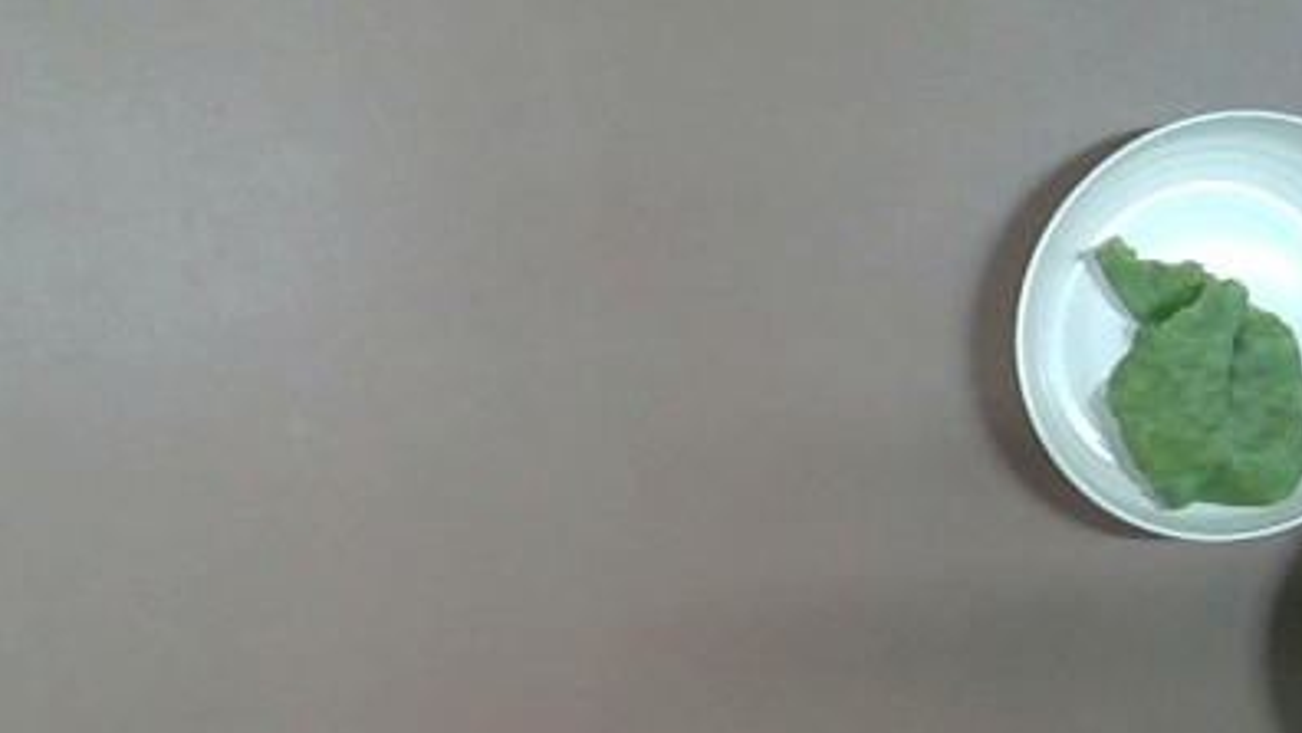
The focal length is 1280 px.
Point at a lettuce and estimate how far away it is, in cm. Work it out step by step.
Location: (1211, 379)
Endpoints: (1197, 265), (1214, 504)
Span in the image = √((1214 − 1197)² + (504 − 265)²) = 240 px
Actual span ≈ 11.3 cm
Depth = focal length × actual span ÷ span in the image = 1280 × 11.3 ÷ 240 = 60.3 cm
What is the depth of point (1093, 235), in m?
0.59
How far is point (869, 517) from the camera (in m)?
0.62
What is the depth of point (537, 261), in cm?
60.6
